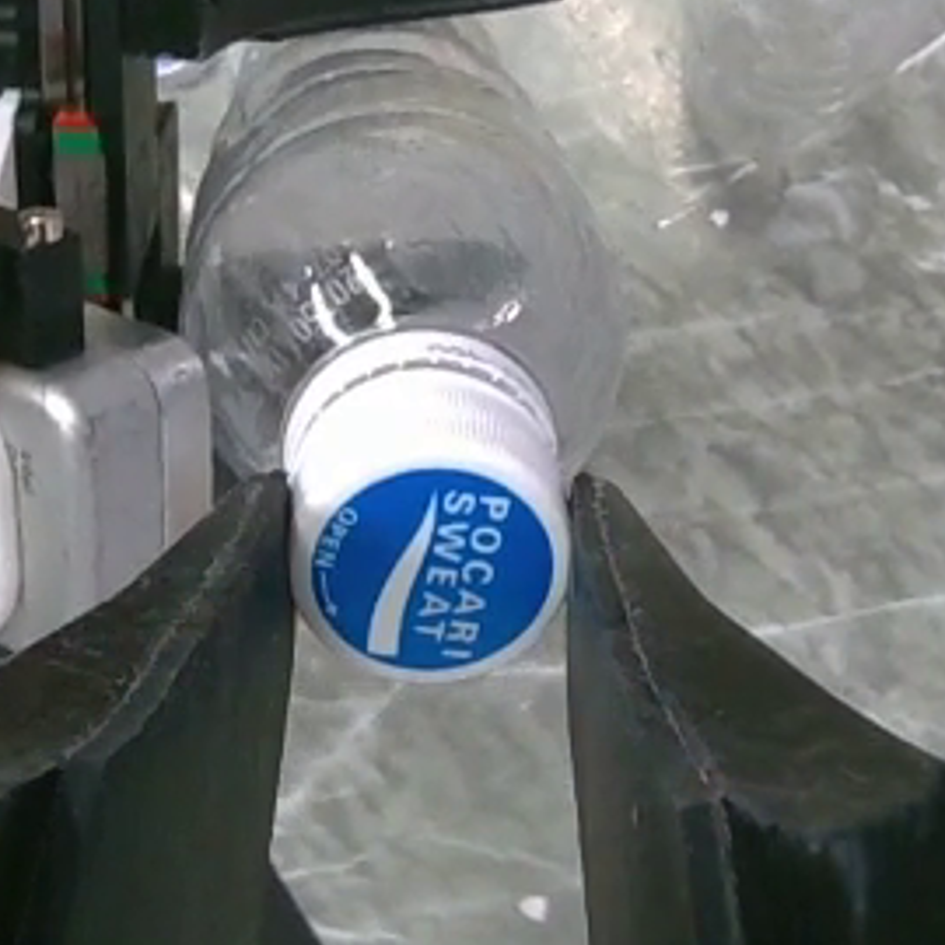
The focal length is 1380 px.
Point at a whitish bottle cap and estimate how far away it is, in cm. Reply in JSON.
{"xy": [418, 439], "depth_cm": 13.6}
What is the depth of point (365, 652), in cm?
14.2
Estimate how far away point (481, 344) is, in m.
0.16
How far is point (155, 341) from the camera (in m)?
0.17
